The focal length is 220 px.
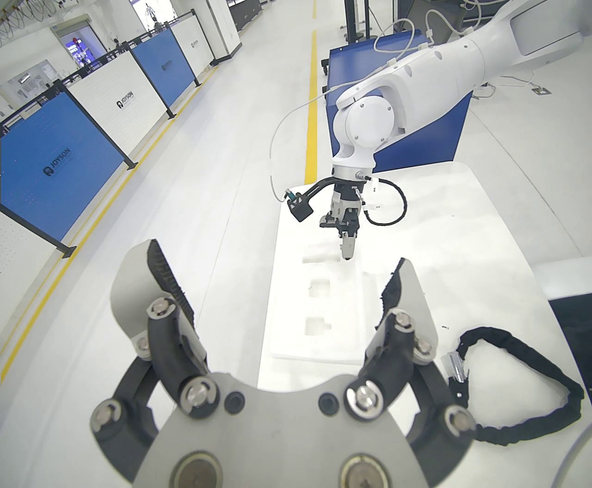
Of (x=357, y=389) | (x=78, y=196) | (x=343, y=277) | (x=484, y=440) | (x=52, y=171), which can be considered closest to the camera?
(x=357, y=389)

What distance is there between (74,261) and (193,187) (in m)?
1.376

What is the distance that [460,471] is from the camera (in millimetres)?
301

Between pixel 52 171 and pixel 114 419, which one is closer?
pixel 114 419

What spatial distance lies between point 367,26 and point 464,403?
4.147 metres

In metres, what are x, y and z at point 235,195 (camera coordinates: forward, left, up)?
(1.914, 0.414, 0.452)

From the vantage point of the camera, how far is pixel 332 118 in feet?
2.269

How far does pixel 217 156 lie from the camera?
242.4cm

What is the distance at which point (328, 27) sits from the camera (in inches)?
168.95

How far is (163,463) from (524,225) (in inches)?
66.27

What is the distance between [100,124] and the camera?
2574 mm

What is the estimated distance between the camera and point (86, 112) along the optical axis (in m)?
2.378

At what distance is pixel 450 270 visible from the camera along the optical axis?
0.494m

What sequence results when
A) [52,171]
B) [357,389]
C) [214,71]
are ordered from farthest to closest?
[214,71]
[52,171]
[357,389]

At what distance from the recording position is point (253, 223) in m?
1.656

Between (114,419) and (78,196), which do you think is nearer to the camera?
(114,419)

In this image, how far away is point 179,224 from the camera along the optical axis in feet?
6.255

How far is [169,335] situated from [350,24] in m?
3.124

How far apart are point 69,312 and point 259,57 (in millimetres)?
5267

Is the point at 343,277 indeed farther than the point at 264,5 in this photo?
No

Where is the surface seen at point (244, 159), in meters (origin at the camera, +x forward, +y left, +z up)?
(2.217, 0.388, 0.894)

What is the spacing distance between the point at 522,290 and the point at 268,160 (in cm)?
200.2

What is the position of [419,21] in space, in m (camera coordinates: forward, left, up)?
(2.046, -1.396, 2.321)
